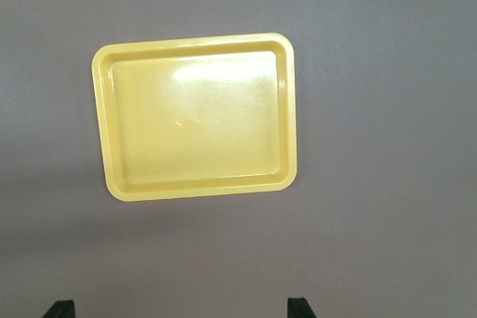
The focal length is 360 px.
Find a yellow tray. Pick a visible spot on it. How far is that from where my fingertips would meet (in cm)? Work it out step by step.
Where the fingertips would meet: pixel (182, 305), depth ≈ 16.4 cm
Yellow tray: pixel (196, 112), depth ≈ 62.9 cm
Ahead = object depth − fingertip depth = 62.9 − 16.4 = 46.5 cm
Right of the fingertips ≈ -0.5 cm
Down from the fingertips ≈ -16.9 cm
Distance = √(ahead² + right² + down²) = √(46.5² + (-0.5)² + (-16.9)²) = 49.5 cm
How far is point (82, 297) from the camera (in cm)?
69.9
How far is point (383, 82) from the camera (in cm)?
61.7
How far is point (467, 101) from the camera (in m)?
0.623
